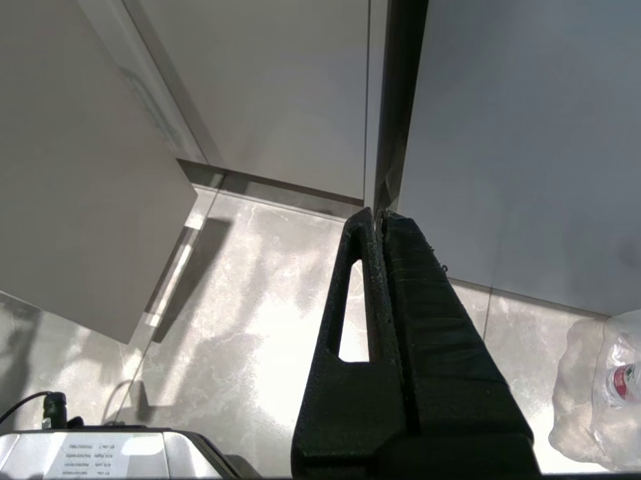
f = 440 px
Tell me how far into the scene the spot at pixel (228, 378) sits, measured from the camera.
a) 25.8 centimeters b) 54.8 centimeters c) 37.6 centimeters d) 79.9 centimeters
d)

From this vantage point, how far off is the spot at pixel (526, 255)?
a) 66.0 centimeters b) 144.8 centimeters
a)

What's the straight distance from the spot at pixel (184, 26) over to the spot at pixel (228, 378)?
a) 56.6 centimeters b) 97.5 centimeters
a)

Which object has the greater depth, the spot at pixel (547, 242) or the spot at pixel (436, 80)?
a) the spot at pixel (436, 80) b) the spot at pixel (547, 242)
b)

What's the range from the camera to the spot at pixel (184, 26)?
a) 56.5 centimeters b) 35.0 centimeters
a)

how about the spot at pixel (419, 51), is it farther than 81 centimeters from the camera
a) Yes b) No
b)

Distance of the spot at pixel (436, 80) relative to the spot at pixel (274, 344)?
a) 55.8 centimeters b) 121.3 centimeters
a)

